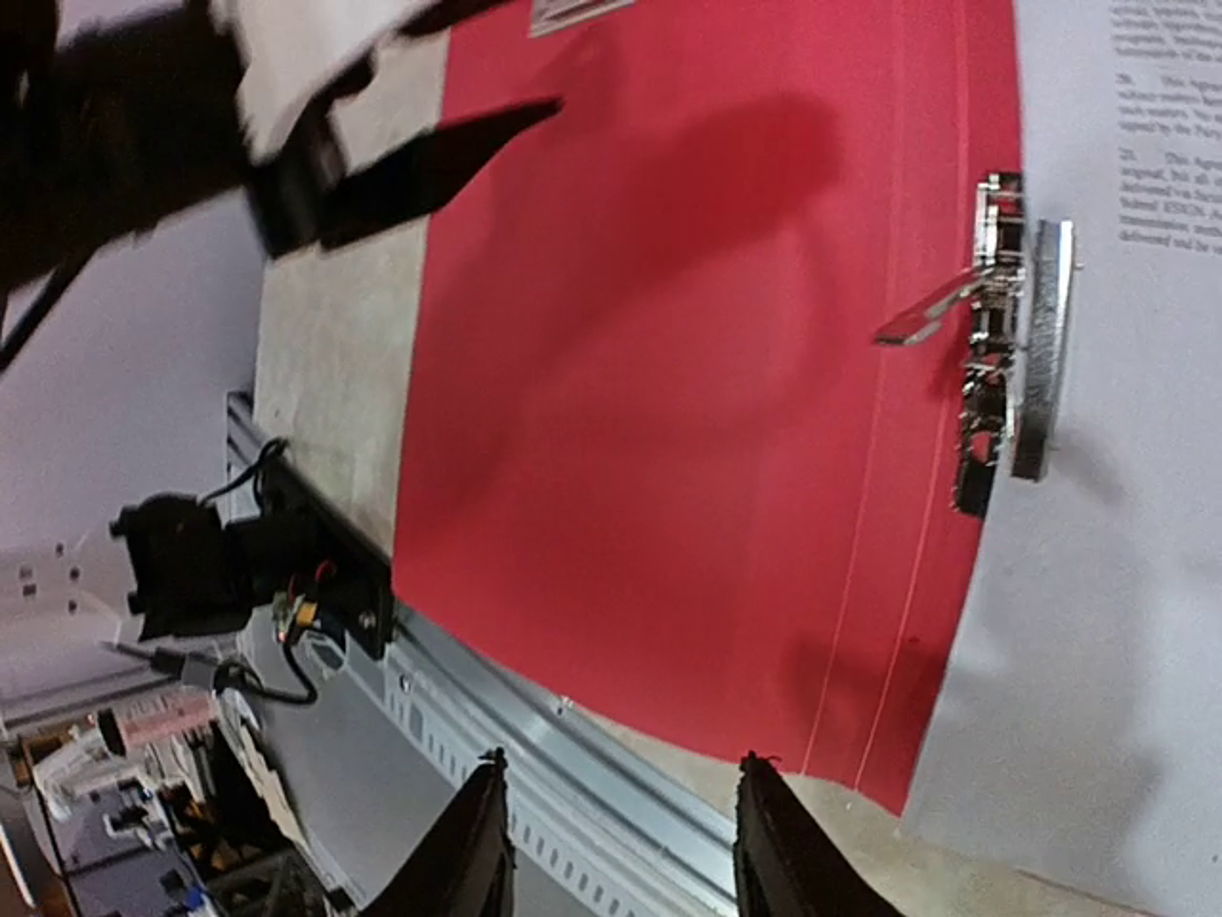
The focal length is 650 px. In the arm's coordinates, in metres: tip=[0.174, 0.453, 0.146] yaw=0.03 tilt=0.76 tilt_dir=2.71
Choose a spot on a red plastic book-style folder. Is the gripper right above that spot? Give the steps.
Red plastic book-style folder: pixel (676, 486)
Where the gripper would land: (885, 581)
Gap right in the picture ≈ -0.078 m
Gap up in the picture ≈ 0.025 m
Picture right, in the arm's axes = (cos(yaw), sin(yaw)) = (cos(0.03), sin(0.03)) = (1.000, 0.030)
Picture up, in the arm's axes = (-sin(yaw), cos(yaw)) = (-0.030, 1.000)
Move = gap right × picture right + gap up × picture up = -0.078 × (1.000, 0.030) + 0.025 × (-0.030, 1.000) = (-0.079, 0.023) m
Target = tip + move = (0.174, 0.453) + (-0.079, 0.023) = (0.095, 0.476) m
Length of the move = √((-0.079)² + 0.023²) = 0.082 m
Lined up (within 0.02 m)? 0.082 ≥ 0.02, so no
